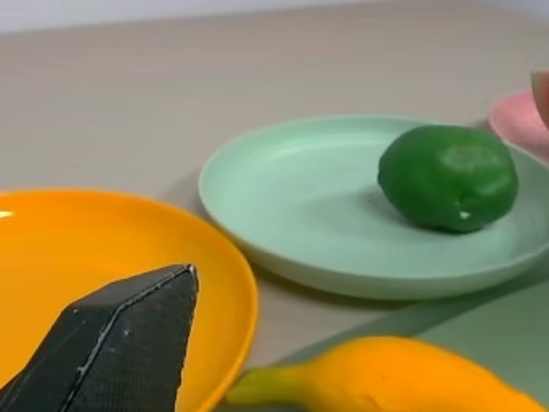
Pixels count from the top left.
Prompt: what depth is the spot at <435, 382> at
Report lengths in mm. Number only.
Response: 179

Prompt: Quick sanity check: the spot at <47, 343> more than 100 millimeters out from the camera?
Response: No.

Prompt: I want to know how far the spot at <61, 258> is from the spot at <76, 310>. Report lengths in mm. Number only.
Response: 239

